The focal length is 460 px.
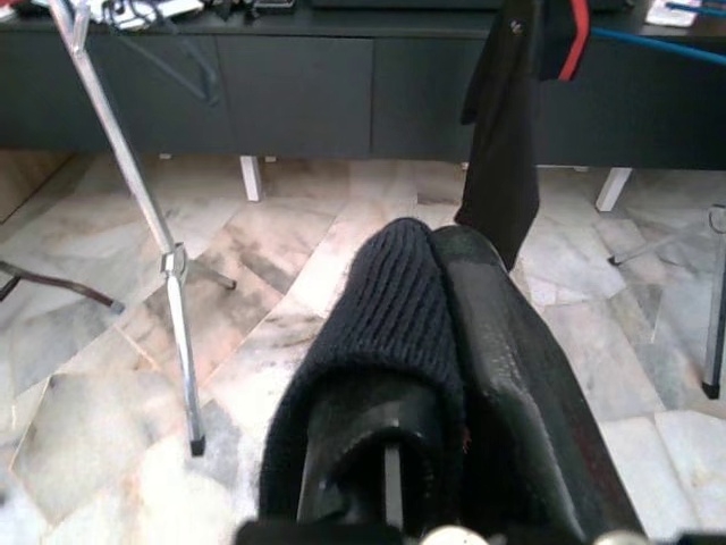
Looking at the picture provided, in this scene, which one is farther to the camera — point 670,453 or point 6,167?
point 6,167

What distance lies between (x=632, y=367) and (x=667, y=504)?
278mm

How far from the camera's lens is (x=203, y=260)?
1.208m

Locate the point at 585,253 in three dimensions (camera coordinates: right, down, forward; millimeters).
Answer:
(605, -38, 1227)

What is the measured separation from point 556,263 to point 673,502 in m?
0.581

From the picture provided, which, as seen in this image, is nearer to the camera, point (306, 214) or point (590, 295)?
point (590, 295)

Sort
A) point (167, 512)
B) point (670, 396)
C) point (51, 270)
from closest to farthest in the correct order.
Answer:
point (167, 512) < point (670, 396) < point (51, 270)

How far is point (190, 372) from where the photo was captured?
81.6 centimetres

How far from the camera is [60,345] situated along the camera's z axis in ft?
3.311

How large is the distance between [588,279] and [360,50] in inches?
31.07

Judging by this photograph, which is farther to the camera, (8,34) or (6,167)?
(6,167)

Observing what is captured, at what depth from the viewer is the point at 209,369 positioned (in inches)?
38.33

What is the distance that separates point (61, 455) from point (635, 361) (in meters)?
1.185

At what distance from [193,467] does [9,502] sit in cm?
30.7

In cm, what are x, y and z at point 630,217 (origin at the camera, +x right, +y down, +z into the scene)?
(78.9, -14.8, 133.1)

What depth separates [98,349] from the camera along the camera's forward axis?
1.003 m

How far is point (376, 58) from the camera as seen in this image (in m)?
0.973

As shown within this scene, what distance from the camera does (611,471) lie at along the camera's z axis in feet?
0.237

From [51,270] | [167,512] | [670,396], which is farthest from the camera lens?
[51,270]

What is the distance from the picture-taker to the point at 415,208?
4.504ft

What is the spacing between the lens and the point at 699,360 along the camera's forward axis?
100.6 cm

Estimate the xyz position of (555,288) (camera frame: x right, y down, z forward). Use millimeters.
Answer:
(485, 53, 1140)

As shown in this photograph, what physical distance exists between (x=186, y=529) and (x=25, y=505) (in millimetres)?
289
